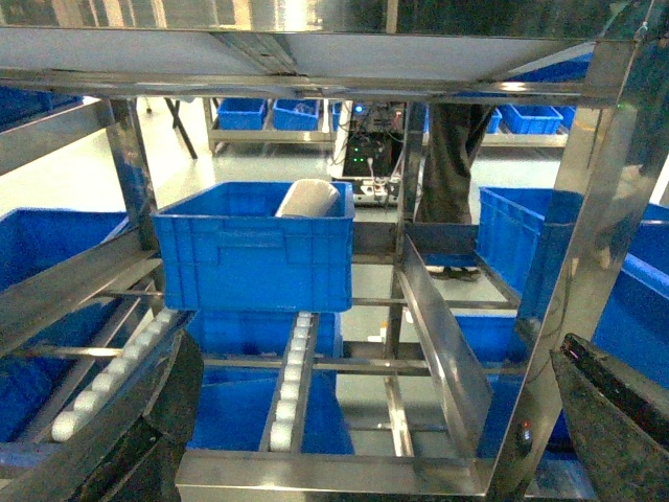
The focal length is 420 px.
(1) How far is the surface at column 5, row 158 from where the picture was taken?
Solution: 66.3 centimetres
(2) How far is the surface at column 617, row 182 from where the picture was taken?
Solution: 23.1 centimetres
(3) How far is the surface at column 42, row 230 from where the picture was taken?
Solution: 112.5 centimetres
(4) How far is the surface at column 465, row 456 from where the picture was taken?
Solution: 43.2 centimetres
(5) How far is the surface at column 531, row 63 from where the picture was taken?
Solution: 30.8 centimetres
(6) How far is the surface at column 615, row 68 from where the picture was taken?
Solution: 20.7 centimetres
